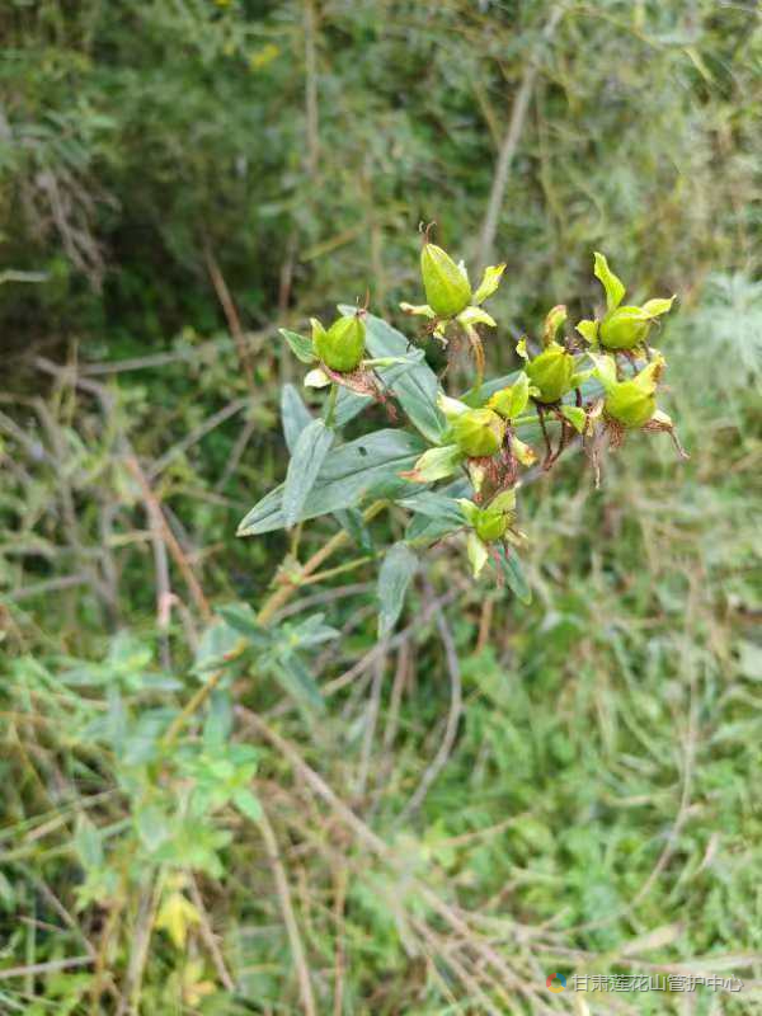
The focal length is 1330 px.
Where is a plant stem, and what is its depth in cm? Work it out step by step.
Pixel: (310, 568)
Edges: (258, 620), (384, 501)
Size in pixels = √((384 - 258)² + (620 - 501)²) = 173 px
Actual size ≈ 5.0 cm
Distance = focal length × actual size / size in pixels = 1330 × 5.0 / 173 = 38.4 cm
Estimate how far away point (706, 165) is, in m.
0.589
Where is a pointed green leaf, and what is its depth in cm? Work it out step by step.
Pixel: (405, 377)
Edges: (351, 309), (441, 437)
Size in pixels = √((441 - 351)² + (437 - 309)²) = 156 px
Actual size ≈ 4.1 cm
Distance = focal length × actual size / size in pixels = 1330 × 4.1 / 156 = 35.0 cm
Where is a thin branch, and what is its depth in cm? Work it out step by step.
Pixel: (451, 718)
Edges: (408, 817), (431, 591)
Size in pixels = √((431 - 408)² + (817 - 591)²) = 227 px
Actual size ≈ 9.7 cm
Distance = focal length × actual size / size in pixels = 1330 × 9.7 / 227 = 56.8 cm
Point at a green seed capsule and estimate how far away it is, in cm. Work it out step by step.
Pixel: (443, 282)
Edges: (428, 244), (456, 314)
Size in pixels = √((456 - 428)² + (314 - 244)²) = 75 px
Actual size ≈ 1.8 cm
Distance = focal length × actual size / size in pixels = 1330 × 1.8 / 75 = 31.9 cm
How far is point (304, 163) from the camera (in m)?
0.565
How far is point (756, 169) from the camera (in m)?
0.584
